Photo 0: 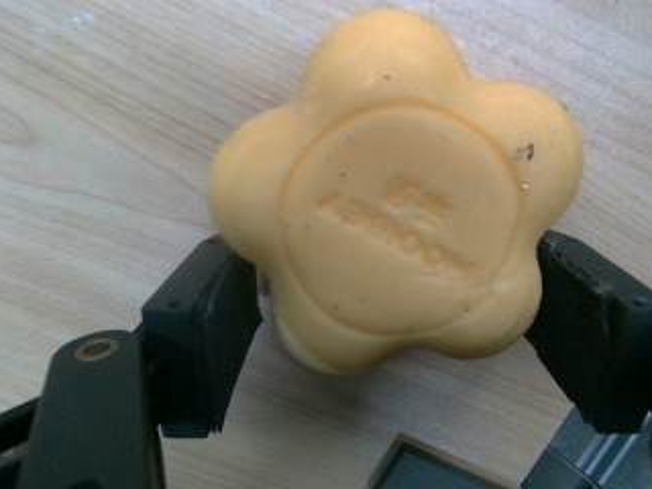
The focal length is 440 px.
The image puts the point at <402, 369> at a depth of 116 millimetres.
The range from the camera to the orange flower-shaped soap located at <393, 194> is 61 millimetres.
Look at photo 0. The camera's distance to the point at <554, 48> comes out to 91 millimetres.
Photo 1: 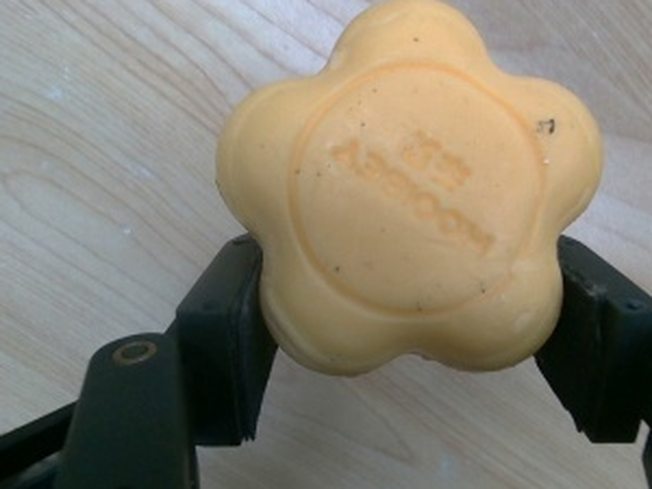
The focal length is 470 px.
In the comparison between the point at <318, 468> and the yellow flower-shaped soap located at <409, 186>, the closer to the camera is the yellow flower-shaped soap located at <409, 186>.
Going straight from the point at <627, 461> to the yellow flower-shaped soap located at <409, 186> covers 149 millimetres.
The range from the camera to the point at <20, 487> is 61 millimetres.
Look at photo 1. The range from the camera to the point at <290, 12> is 138 millimetres.
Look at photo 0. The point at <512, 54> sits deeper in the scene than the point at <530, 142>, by 33 millimetres.
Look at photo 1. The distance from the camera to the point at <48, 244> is 149 millimetres.
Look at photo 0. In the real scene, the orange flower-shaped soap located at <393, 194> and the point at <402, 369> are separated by 69 millimetres, point to point.
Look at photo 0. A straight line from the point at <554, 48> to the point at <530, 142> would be 47 millimetres long.
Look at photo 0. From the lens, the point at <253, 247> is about 67 millimetres away.
